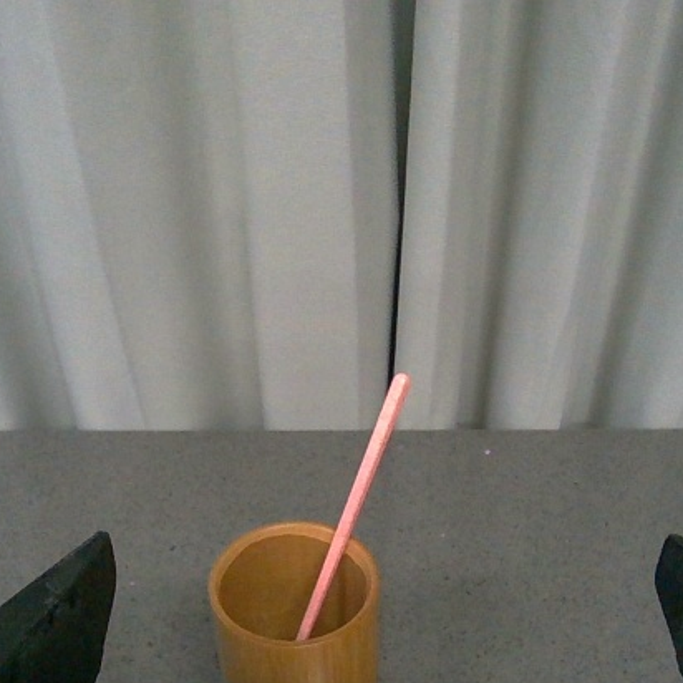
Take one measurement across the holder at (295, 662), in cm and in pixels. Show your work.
Actual size ≈ 7.4 cm
Edge pixels: (219, 658), (377, 658)
Apparent size = 377 - 219 = 158 px
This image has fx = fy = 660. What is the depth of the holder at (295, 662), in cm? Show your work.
Distance from the camera = focal length · actual size / apparent size = 660 · 7.4 / 158 = 30.9 cm
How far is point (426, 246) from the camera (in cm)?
56.2
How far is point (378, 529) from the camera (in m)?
0.533
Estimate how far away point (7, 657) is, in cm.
7.2
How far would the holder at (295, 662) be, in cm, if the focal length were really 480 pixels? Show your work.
Distance from the camera = focal length · actual size / apparent size = 480 · 7.4 / 158 = 22.5 cm
